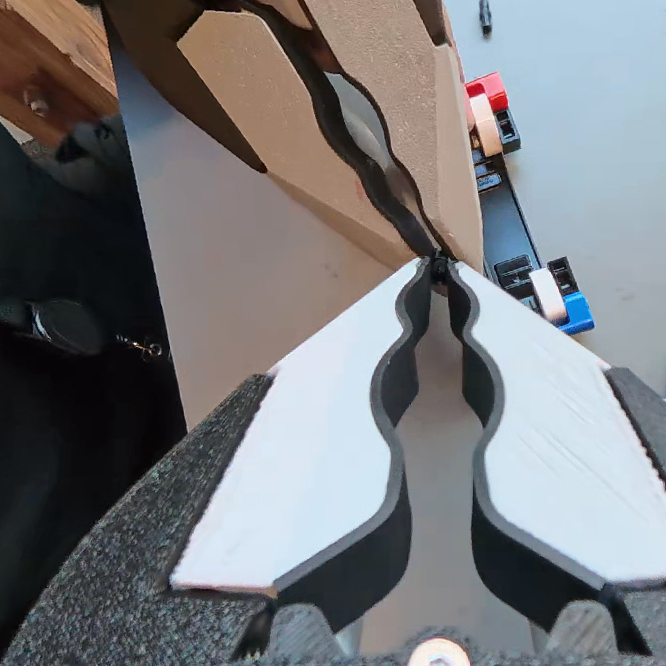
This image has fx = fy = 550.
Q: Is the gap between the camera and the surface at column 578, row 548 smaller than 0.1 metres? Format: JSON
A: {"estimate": true}
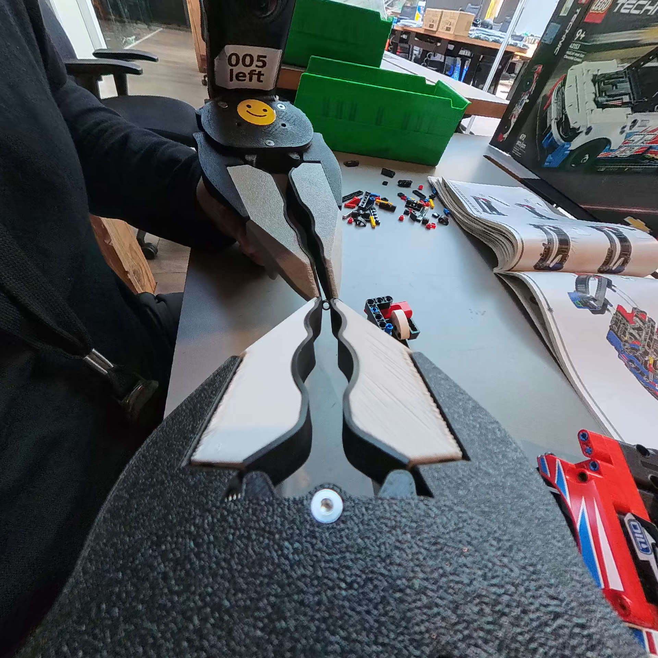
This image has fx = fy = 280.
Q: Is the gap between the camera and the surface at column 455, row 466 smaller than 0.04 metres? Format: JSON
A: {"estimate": false}
